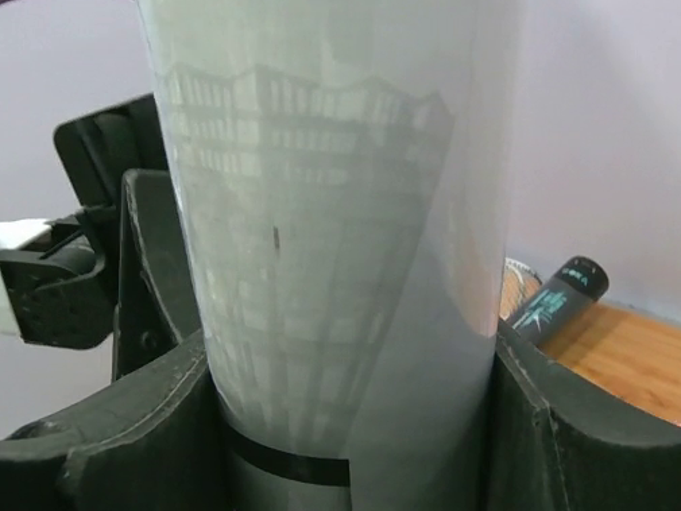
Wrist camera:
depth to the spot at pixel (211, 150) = 8cm.
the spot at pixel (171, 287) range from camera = 20cm.
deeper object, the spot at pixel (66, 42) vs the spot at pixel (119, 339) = The spot at pixel (66, 42).
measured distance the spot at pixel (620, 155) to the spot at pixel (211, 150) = 78cm.
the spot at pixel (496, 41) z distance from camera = 7cm.
